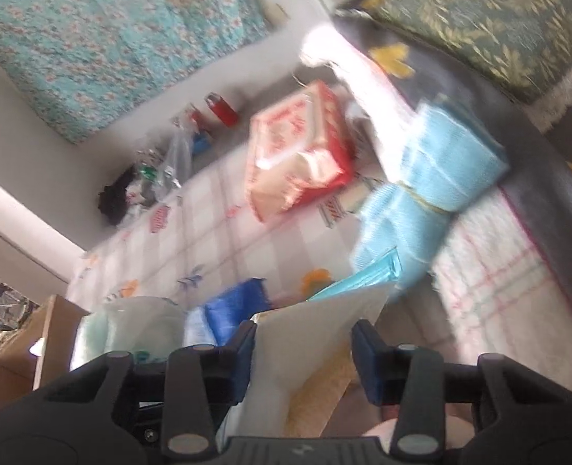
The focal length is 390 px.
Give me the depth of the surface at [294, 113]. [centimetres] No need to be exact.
Around 46 centimetres.

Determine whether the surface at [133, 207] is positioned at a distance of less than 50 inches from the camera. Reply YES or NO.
NO.

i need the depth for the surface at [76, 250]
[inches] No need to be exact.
Around 76 inches.

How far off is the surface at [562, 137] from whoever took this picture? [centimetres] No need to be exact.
Around 25 centimetres.

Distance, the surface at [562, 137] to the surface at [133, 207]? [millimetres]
Around 2078 millimetres.

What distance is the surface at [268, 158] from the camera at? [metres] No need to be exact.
Around 0.43 metres.

